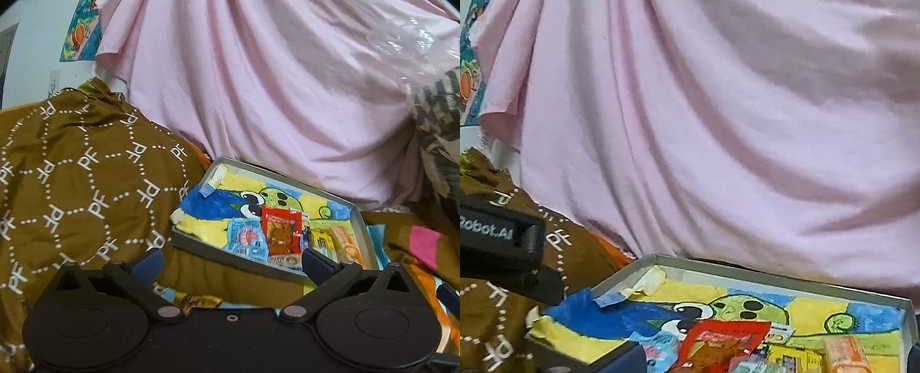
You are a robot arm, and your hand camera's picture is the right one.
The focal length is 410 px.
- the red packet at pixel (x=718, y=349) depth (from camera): 36 cm
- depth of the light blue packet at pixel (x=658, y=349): 36 cm
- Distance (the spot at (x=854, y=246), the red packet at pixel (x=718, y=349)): 22 cm
